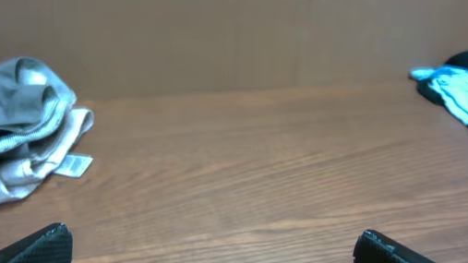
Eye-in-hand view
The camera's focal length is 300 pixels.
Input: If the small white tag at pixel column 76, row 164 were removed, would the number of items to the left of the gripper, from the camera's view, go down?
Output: Yes
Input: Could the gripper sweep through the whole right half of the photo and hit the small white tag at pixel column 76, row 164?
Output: No
